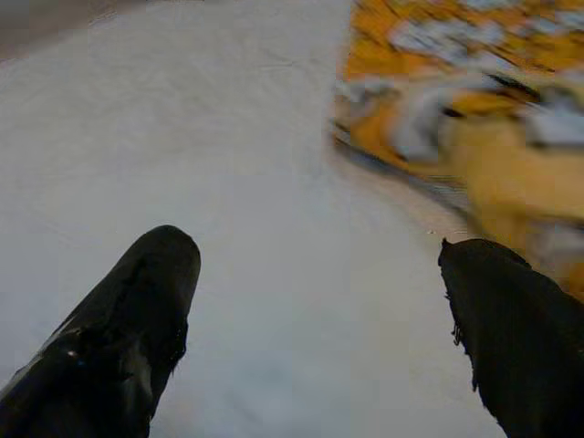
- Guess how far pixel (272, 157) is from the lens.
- approx. 17.0 in
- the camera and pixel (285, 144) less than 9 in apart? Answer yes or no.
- no
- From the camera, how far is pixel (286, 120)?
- approx. 19.5 in
